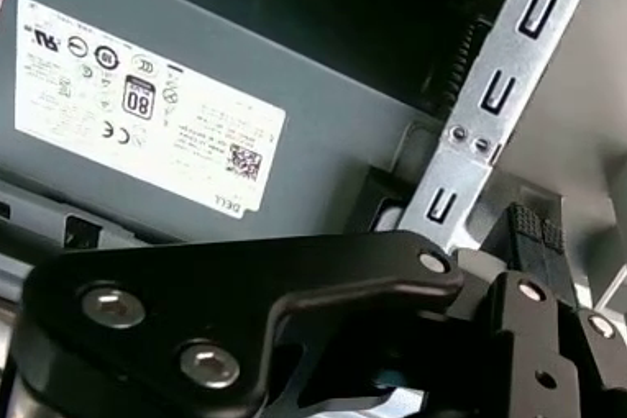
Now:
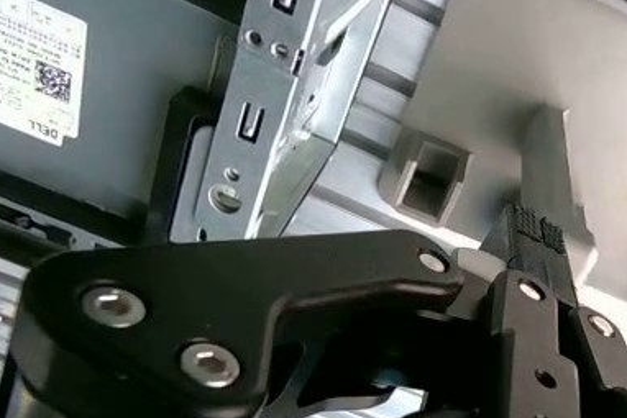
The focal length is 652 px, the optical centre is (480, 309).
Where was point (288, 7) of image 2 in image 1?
[494, 107]
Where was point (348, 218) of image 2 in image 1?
hidden
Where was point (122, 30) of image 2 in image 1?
[317, 118]
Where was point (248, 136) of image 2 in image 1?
[436, 218]
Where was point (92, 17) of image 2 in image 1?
[291, 106]
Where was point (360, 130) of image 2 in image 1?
hidden
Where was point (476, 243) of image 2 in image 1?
hidden
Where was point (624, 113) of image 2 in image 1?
out of view
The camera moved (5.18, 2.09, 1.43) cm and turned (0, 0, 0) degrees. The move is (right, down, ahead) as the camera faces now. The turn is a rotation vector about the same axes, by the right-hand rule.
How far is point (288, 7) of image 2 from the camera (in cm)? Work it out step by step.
In image 1: (494, 107)
Lens distortion: small
Corrected for the turn = (494, 107) rotated by (0, 0, 0) degrees = (494, 107)
Shift in x = 494 - 288 = 206 px
Pixels from centre = 494 - 480 = 14 px
Depth = (focal length × move right - pixels from centre × move ahead) / shift = (652 × 5.18 - 14 × 1.43) / 206 = (3377.36 - 20.02) / 206 = 3357.34 / 206 = 16.3 cm
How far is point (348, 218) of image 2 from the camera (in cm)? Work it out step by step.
In image 1: hidden, so can't triangulate
Estimated depth ≈ 39.2 cm
